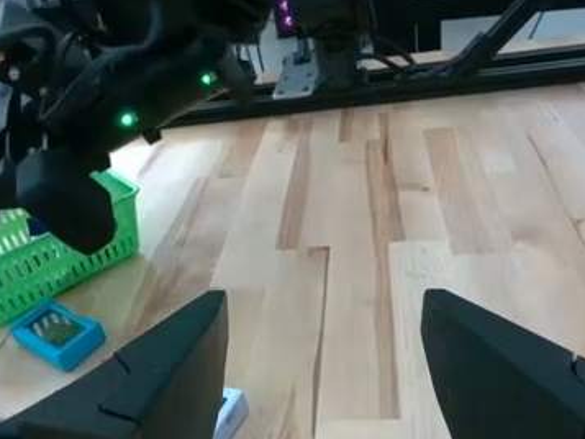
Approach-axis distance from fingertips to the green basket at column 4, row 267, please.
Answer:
239mm
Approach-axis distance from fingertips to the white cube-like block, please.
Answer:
124mm
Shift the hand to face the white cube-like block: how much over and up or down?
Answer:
left 35mm, down 139mm
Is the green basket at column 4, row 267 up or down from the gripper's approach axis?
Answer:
down
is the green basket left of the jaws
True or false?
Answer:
true
